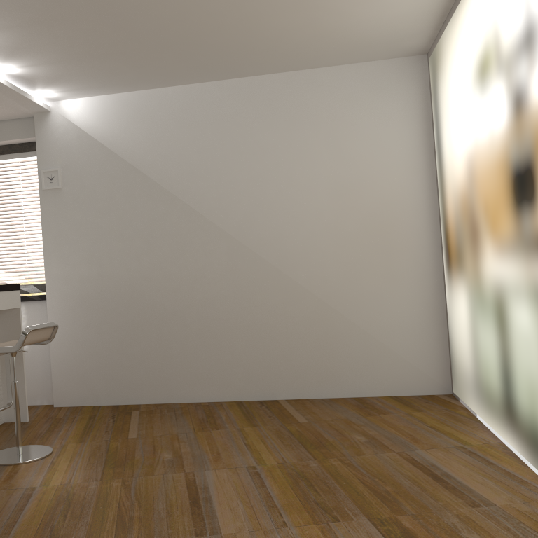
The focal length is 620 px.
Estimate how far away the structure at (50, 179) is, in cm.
559.5
